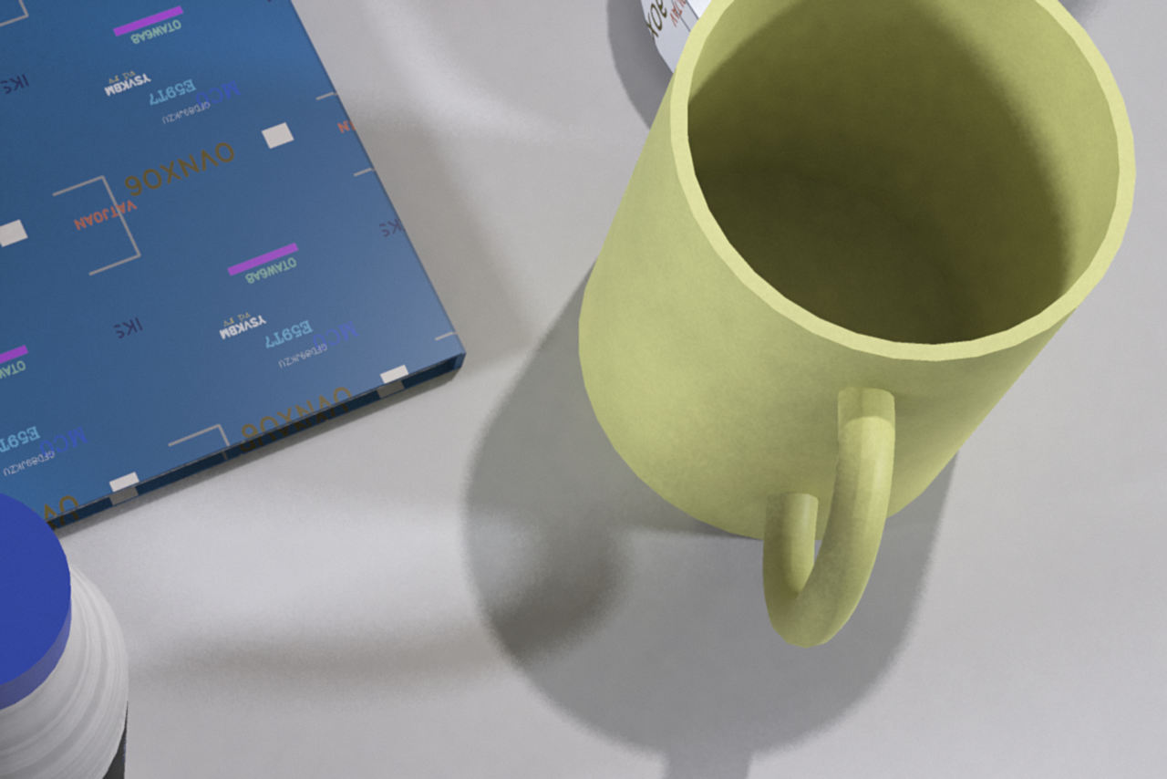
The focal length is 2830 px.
### Along the viewing direction, how far away is the mug at (865,229)?
1) 23.8 in 2) 12.2 in
1

### Quick one: the spot at pixel (466,442) nearer the lens than the spot at pixel (667,110)?
1) No 2) Yes
1

### What is the depth value of the spot at pixel (1009,775)?
1) 48.4 in 2) 22.4 in
2

### Could you estimate how far the spot at pixel (688,462) is from the camera?
1) 43.6 in 2) 31.0 in 3) 61.5 in 4) 22.0 in
4

### What's the z-distance of the spot at pixel (1065,170) from the camera?
1) 12.2 in 2) 21.1 in
2

